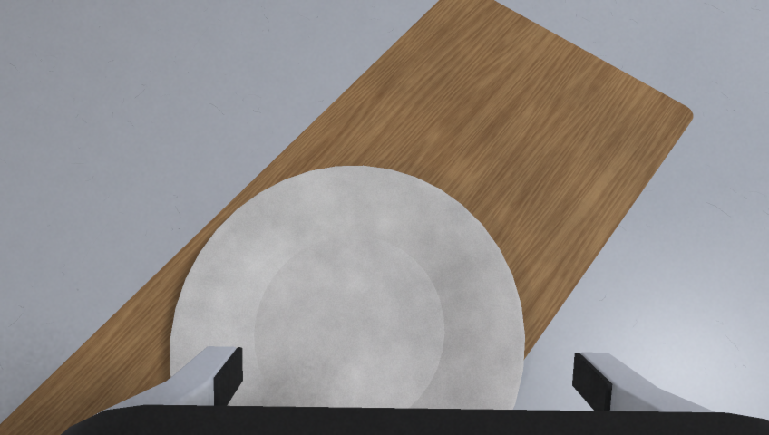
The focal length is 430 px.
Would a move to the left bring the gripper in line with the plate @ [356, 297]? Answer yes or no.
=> yes
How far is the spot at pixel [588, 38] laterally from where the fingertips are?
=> 18.2 centimeters to the right
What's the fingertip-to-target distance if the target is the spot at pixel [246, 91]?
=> 32.6 centimeters
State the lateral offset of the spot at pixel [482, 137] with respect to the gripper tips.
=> 7.7 centimeters to the right
